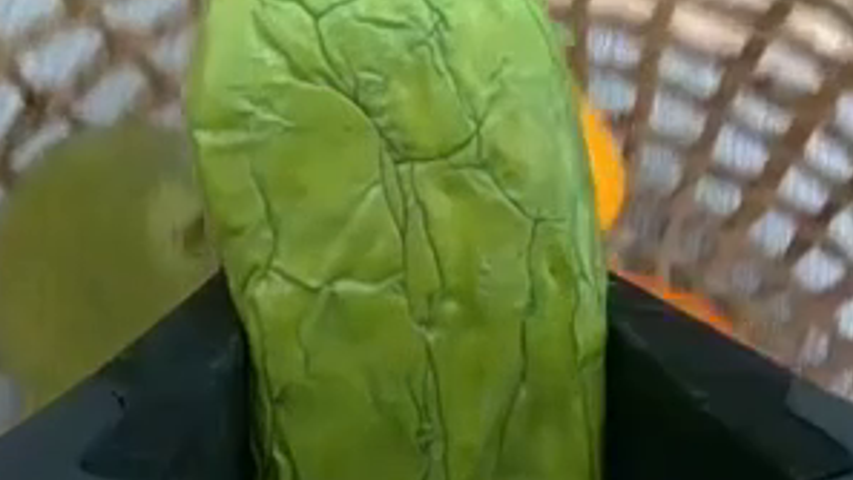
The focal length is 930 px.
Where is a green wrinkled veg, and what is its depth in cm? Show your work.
Pixel: (415, 285)
Edge pixels: (232, 298), (599, 248)
Size in pixels = √((599 - 232)² + (298 - 248)²) = 370 px
True size ≈ 3.5 cm
Distance from the camera = focal length · true size / size in pixels = 930 · 3.5 / 370 = 8.8 cm
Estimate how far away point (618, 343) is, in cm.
8.6
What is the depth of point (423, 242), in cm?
8.4
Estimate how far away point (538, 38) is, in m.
0.089
